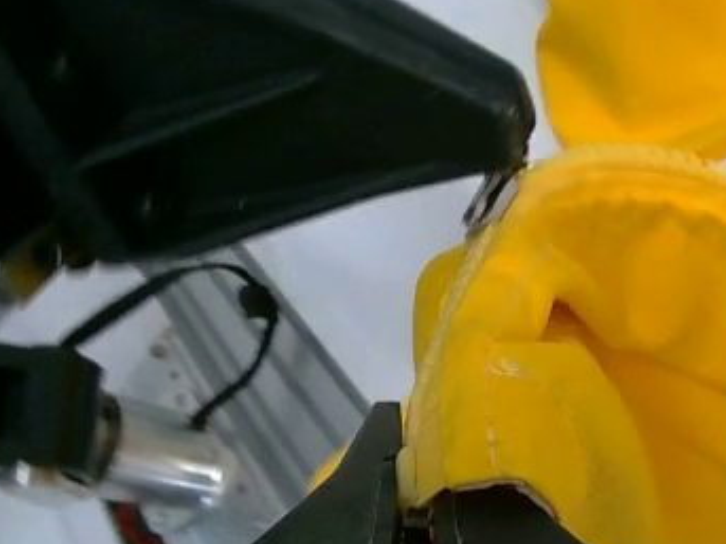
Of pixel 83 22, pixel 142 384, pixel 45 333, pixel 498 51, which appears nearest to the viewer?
pixel 83 22

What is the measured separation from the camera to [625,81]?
0.42 meters

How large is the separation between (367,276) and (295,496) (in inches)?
5.83

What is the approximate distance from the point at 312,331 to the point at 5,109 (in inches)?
16.30

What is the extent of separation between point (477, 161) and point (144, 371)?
0.54 meters

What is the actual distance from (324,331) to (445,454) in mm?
453

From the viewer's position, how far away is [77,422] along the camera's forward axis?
1.566ft

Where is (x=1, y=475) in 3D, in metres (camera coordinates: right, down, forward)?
(-0.194, 0.110, 0.460)

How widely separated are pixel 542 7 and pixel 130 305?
34.9 centimetres

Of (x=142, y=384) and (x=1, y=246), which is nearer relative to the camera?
(x=1, y=246)

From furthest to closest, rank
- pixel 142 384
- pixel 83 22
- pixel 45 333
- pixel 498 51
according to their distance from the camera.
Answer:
pixel 45 333, pixel 142 384, pixel 498 51, pixel 83 22

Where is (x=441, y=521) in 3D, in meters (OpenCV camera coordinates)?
(0.009, 0.029, 0.094)

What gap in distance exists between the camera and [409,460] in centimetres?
10.9

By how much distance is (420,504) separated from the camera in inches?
4.03

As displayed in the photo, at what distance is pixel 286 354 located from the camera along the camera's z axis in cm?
57.7

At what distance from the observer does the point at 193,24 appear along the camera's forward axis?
0.490 feet

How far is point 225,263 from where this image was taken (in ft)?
2.12

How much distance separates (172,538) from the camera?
566 mm

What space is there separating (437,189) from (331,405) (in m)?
0.15

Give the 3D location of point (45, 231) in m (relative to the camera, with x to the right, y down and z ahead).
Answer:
(-0.061, -0.008, 0.166)

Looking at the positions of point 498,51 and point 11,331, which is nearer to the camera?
point 498,51

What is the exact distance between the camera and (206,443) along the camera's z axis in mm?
563

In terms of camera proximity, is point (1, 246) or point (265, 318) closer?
point (1, 246)
